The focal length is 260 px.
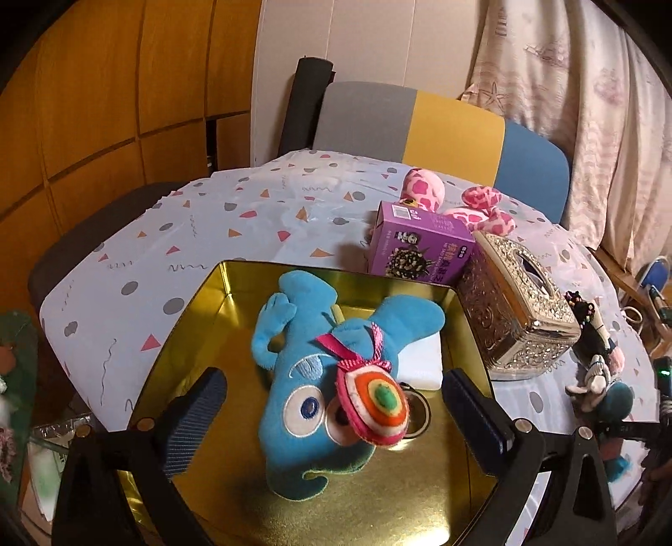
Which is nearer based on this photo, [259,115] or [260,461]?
[260,461]

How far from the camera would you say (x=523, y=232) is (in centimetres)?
55.9

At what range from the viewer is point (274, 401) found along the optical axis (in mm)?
166

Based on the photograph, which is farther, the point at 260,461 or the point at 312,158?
the point at 312,158

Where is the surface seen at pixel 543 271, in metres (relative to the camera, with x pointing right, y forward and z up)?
(0.268, 0.248, 0.028)

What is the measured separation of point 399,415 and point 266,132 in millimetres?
1523

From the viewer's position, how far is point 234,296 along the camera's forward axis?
29.9cm

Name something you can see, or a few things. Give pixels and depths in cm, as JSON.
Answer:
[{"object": "chair", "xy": [420, 117], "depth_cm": 78.2}, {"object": "silver ornate tissue box", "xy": [516, 306], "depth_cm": 20.3}, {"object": "open gold tin", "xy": [235, 302], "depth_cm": 29.4}, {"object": "pink spotted plush", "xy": [424, 185], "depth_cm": 35.2}, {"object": "purple box", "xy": [420, 247], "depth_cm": 28.4}, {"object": "blue plush creature", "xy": [302, 395], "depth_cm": 16.1}]

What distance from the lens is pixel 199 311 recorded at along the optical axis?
239 millimetres

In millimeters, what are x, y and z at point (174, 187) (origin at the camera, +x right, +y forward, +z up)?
(-453, 587, 302)

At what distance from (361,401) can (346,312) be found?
158 millimetres

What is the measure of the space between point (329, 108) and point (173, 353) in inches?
42.06

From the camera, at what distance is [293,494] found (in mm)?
131

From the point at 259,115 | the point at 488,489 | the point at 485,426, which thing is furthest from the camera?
the point at 259,115

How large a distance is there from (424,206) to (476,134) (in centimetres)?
73.6

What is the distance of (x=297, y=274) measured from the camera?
26.7 centimetres

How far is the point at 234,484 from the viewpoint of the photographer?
15.3 cm

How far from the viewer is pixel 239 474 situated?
160 mm
